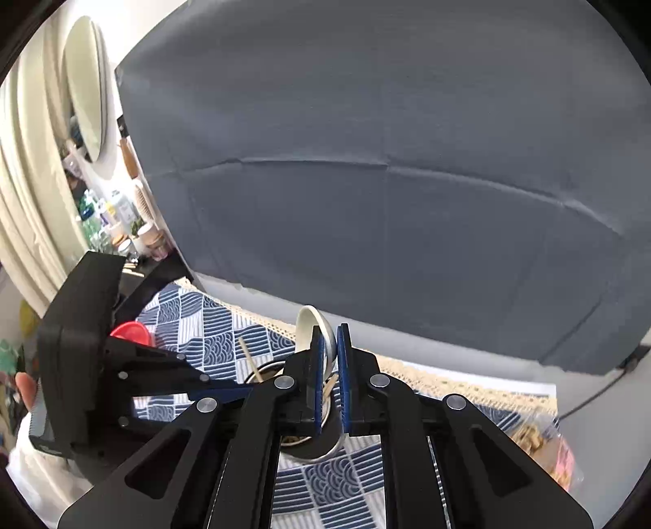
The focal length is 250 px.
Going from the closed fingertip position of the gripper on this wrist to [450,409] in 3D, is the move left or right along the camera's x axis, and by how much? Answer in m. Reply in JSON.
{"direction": "right", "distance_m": 0.038}

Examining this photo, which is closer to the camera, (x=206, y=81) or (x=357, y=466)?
(x=206, y=81)

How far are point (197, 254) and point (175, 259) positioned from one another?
0.12 meters

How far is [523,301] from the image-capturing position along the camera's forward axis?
10.74 inches

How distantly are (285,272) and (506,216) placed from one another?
0.38 metres

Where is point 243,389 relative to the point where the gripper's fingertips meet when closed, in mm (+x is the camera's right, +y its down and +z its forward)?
(-60, 50, 33)

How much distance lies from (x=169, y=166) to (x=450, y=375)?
0.67 metres

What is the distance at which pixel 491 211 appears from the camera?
0.23m

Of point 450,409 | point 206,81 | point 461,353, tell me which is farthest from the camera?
point 461,353

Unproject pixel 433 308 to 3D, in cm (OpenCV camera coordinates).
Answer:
(17.2, 6.0, 36.6)

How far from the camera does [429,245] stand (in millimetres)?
294

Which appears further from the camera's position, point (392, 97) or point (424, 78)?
point (392, 97)

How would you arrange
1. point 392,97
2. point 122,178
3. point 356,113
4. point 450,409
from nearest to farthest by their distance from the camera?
point 450,409 → point 392,97 → point 356,113 → point 122,178

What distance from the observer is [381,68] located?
0.18 m

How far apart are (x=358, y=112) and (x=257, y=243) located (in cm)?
29.4

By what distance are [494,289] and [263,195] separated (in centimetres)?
36.1

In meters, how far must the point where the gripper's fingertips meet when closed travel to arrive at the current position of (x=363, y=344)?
0.35

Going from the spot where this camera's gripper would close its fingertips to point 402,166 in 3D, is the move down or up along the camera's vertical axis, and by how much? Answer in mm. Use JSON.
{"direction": "up", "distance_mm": 148}

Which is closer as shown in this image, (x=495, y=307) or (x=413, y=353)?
(x=495, y=307)

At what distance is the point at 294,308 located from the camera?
0.53 m

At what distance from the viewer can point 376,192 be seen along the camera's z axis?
279 millimetres

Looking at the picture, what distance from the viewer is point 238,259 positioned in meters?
0.52

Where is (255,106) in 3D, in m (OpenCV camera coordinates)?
(-0.088, -0.209, 0.260)

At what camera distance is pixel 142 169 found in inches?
18.25

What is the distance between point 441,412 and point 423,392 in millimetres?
359

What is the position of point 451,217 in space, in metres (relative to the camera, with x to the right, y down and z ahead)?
(0.145, -0.061, 0.255)

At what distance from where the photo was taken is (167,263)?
62.2 centimetres
